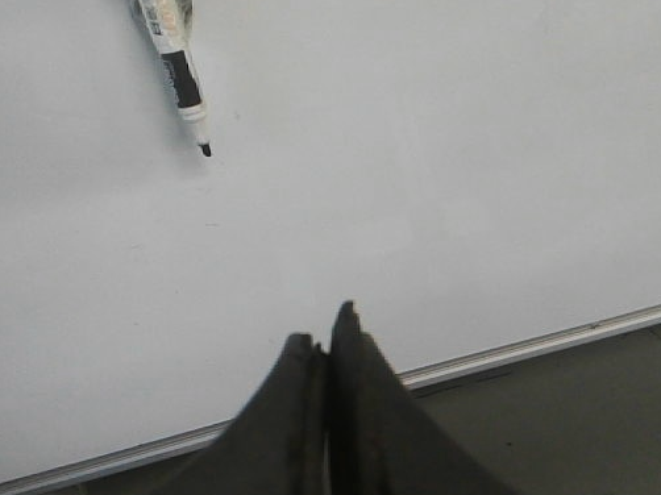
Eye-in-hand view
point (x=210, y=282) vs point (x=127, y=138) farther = point (x=210, y=282)
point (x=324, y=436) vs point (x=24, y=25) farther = point (x=24, y=25)
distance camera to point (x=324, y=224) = 405 mm
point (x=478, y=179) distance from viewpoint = 413 mm
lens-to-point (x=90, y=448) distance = 452 mm
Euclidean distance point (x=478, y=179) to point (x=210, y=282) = 182 mm
